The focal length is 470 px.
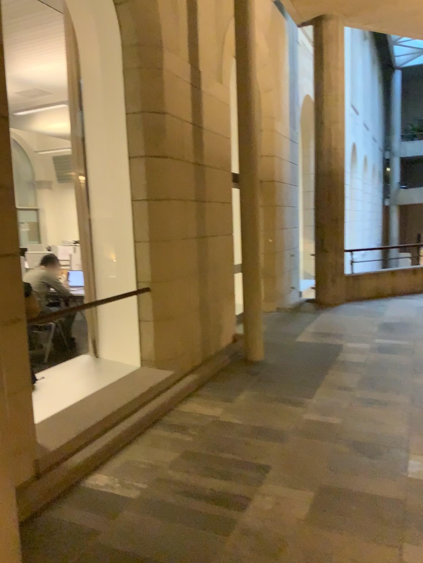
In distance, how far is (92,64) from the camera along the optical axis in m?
4.53

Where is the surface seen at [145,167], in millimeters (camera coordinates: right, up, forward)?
(-601, 999, 4312)

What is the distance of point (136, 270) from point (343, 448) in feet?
7.93

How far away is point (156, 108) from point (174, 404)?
265cm

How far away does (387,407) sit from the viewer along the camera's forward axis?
3.66 m

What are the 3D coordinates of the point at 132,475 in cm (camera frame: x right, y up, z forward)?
(-47, -120, 281)

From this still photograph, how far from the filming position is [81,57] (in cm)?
461

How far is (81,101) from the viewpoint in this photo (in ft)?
15.4

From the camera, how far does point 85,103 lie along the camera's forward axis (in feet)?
15.3

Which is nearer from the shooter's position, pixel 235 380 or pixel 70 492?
pixel 70 492

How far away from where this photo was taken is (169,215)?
4.47 metres

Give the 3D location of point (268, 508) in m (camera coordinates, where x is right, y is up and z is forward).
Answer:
(0.30, -1.21, 2.44)

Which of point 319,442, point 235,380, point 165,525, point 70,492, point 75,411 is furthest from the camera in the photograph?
point 235,380

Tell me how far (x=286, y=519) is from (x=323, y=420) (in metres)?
1.22

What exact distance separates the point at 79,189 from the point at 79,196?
0.22ft

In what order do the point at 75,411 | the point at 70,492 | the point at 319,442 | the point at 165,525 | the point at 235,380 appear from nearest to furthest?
1. the point at 165,525
2. the point at 70,492
3. the point at 319,442
4. the point at 75,411
5. the point at 235,380

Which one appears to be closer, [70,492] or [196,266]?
[70,492]

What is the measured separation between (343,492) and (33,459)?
1.80 metres

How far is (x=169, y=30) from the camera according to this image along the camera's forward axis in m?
4.38

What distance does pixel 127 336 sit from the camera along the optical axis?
15.2ft

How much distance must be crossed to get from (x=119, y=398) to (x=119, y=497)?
4.02ft

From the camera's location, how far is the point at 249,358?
4.82 metres
